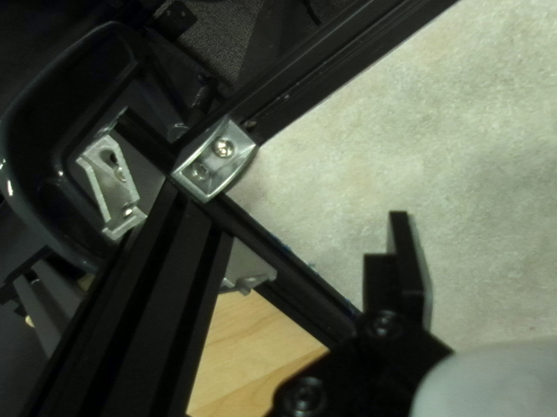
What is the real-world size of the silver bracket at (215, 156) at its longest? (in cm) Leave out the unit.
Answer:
3
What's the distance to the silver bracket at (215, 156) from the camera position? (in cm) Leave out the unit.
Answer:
23
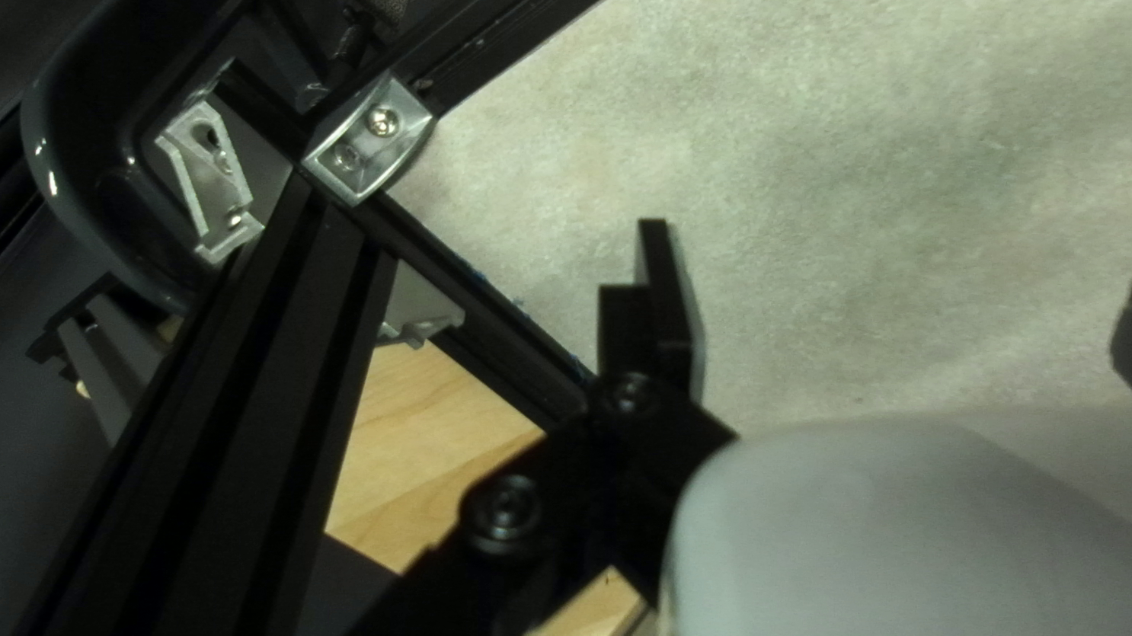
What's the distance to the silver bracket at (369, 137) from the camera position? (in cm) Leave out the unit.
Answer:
23
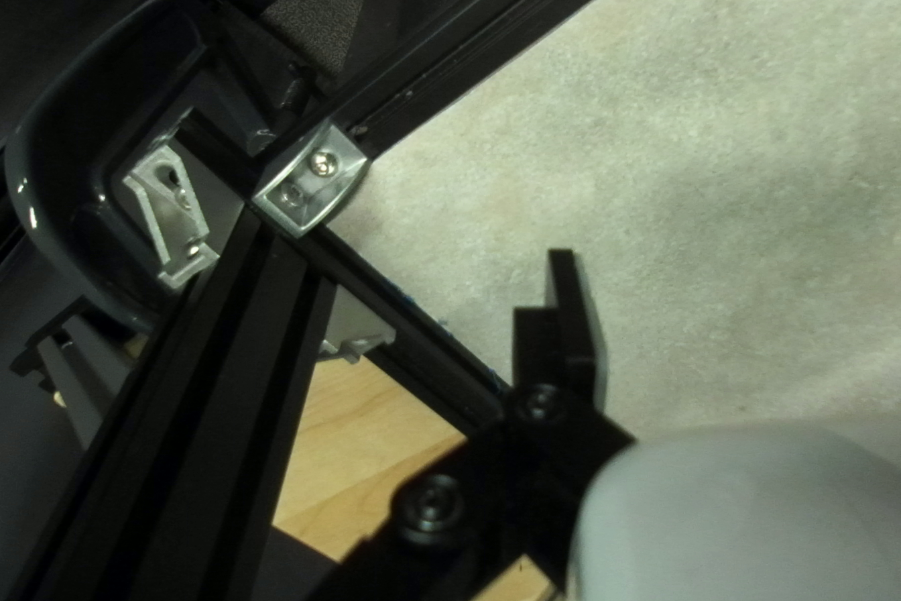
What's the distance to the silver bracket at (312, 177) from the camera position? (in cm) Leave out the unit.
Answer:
23
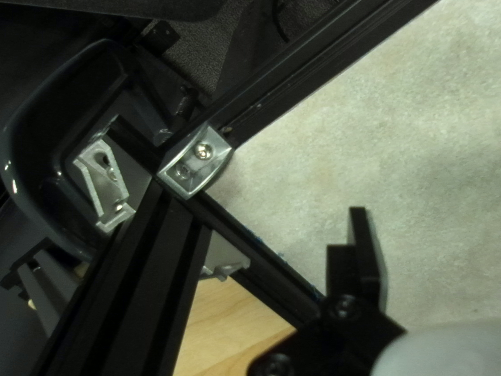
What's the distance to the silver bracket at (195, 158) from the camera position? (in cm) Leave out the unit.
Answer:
23
